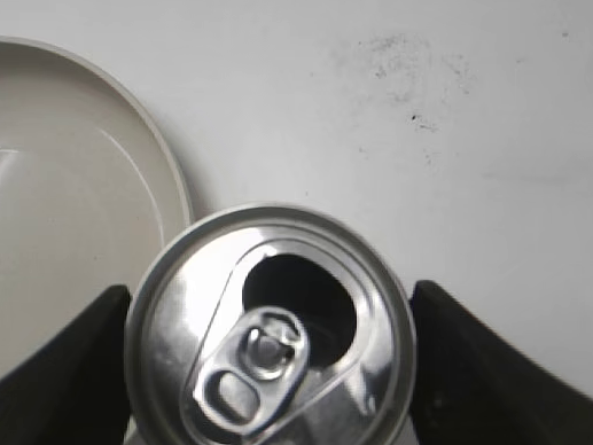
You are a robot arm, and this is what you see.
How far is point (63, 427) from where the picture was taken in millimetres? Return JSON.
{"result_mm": 80}
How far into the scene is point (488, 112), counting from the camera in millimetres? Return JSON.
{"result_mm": 224}
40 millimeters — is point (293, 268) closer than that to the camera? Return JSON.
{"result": false}
